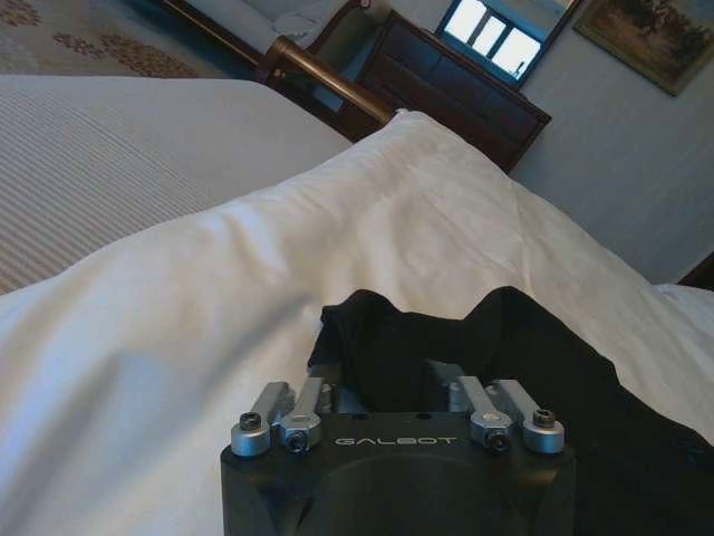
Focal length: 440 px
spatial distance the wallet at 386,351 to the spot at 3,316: wallet not found
